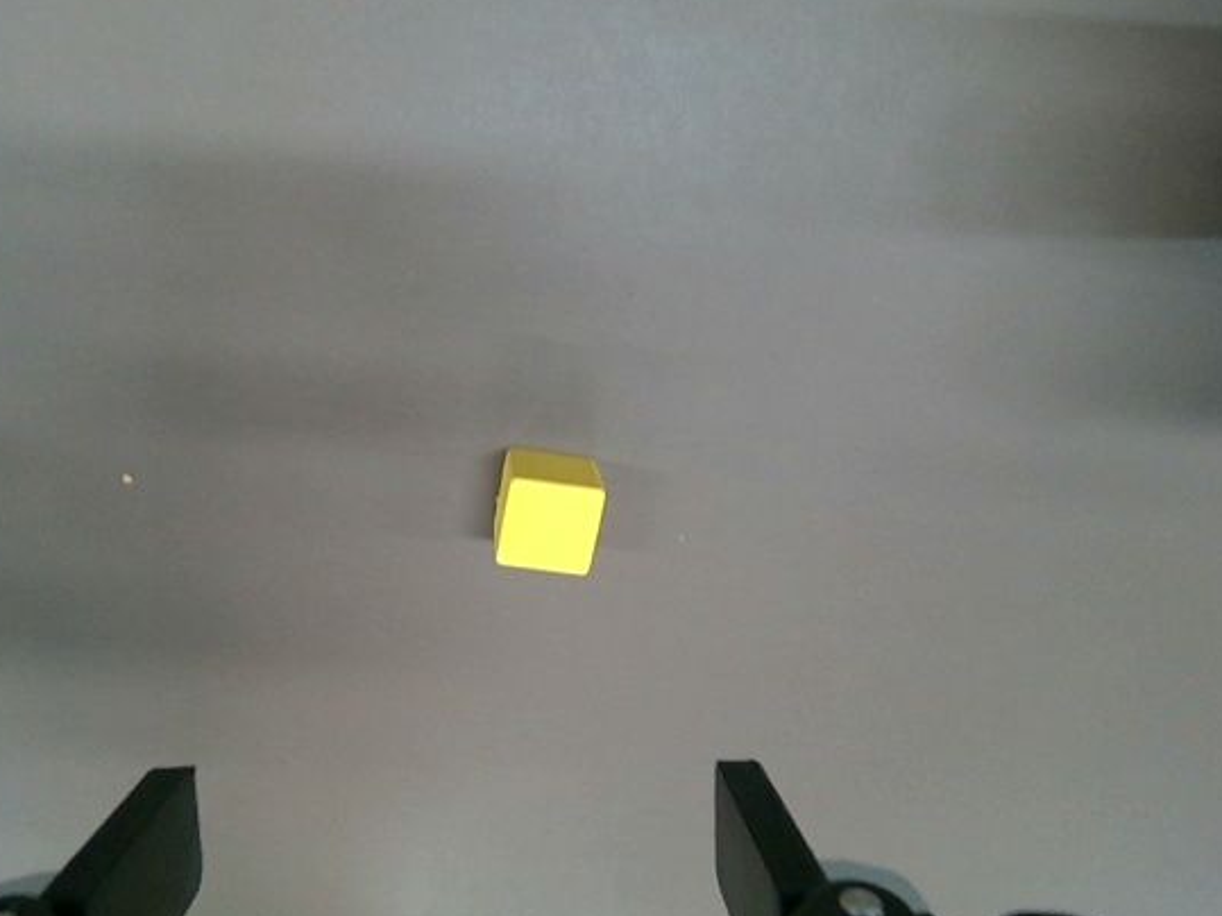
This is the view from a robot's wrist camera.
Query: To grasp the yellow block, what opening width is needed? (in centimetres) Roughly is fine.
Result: 5 centimeters.
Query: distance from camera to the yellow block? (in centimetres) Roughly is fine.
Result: 44 centimeters.
